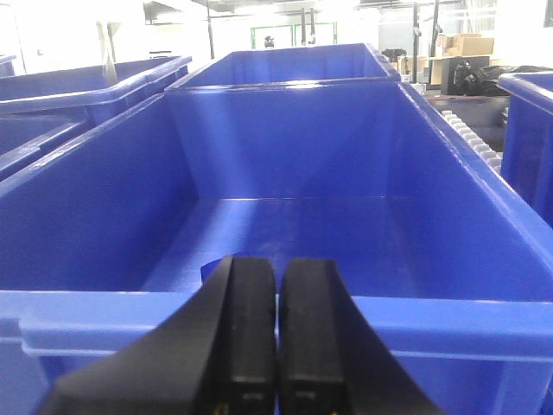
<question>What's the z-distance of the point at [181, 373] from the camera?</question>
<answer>64 mm</answer>
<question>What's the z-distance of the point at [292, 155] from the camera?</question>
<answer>614 mm</answer>
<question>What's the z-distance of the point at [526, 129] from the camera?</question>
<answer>508 mm</answer>
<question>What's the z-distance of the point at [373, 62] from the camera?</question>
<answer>773 mm</answer>
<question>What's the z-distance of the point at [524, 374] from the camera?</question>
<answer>162 mm</answer>
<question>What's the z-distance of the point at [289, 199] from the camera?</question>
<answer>637 mm</answer>
